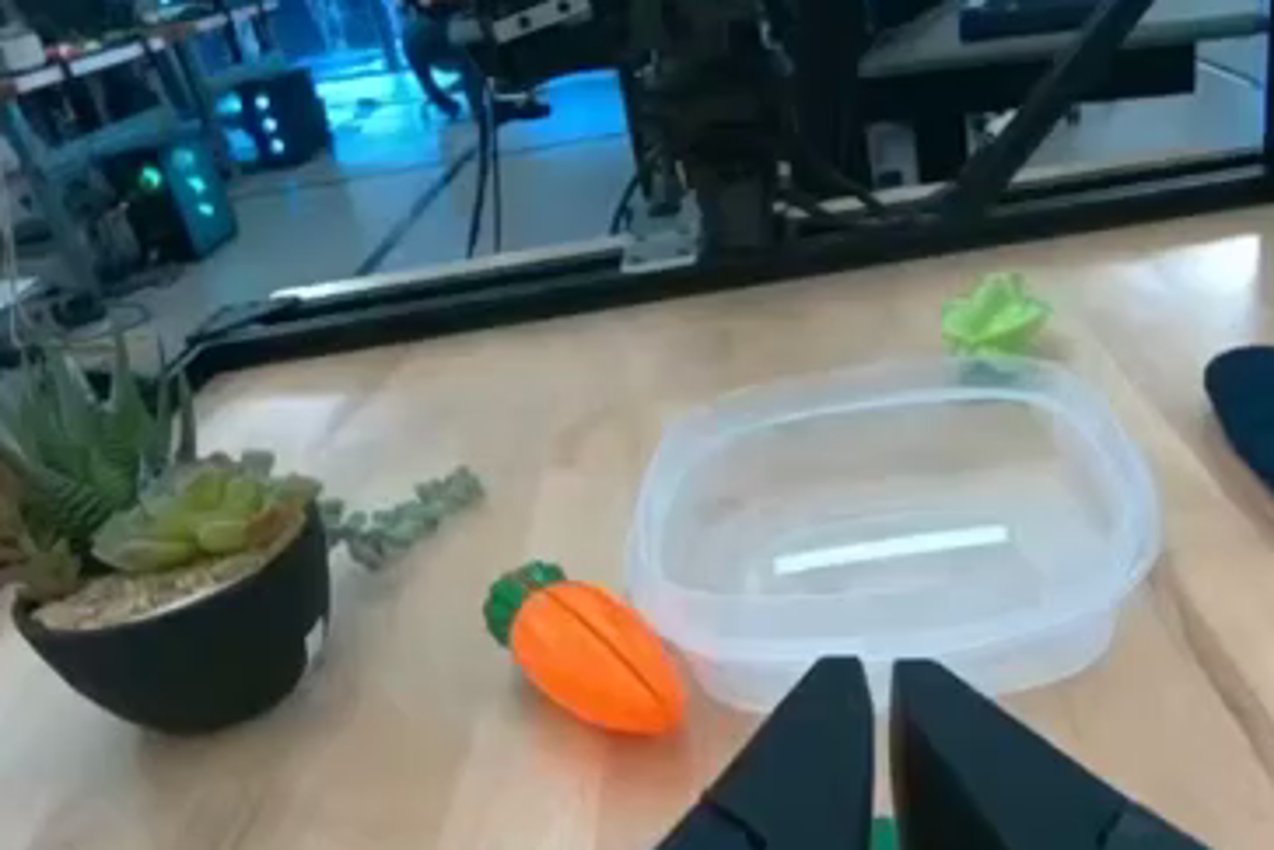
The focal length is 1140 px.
**Question:** Is the carrot narrow enough relative to a 2cm gripper opening?
**Answer:** No

**Question:** To get to the carrot in this view, which way must the spiky potted plant slide, left or right?
**Answer:** right

